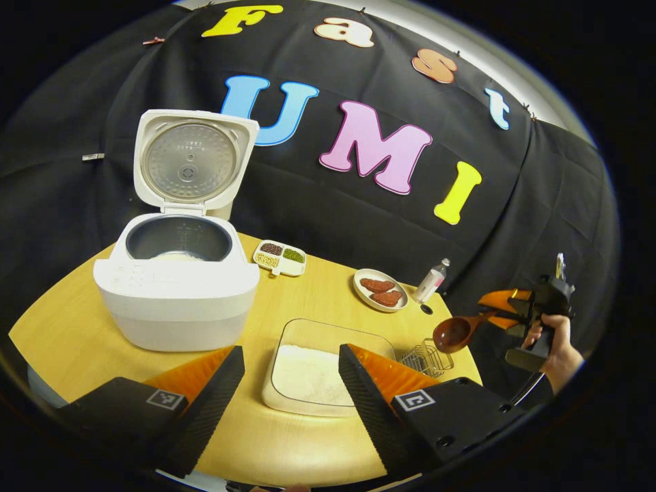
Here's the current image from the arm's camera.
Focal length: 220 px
Distance from the spot at pixel (193, 235) to the spot at pixel (342, 257), in cm? Answer in a sentence.
distance from the spot at pixel (342, 257) to the spot at pixel (193, 235) is roughly 58.6 cm

Distance from the spot at pixel (291, 313) to the spot at pixel (184, 273), in cm? Answer in a sentence.
distance from the spot at pixel (184, 273) to the spot at pixel (291, 313) is roughly 32.0 cm

Distance from the spot at pixel (416, 301) to the spot at pixel (251, 148), in cm? Answer in a sentence.
distance from the spot at pixel (251, 148) to the spot at pixel (416, 301) is roughly 77.4 cm

Checking: how far is the spot at pixel (342, 257) from my camera right now, in cm? Answer in a sentence.
From the look of it, the spot at pixel (342, 257) is 88.4 cm from the camera.

Quick one: how much further out is the spot at pixel (251, 148) than the spot at pixel (184, 273), in cm? Answer in a sentence.
Behind the spot at pixel (184, 273), at a greater camera distance, sits the spot at pixel (251, 148), by 17.0 cm.

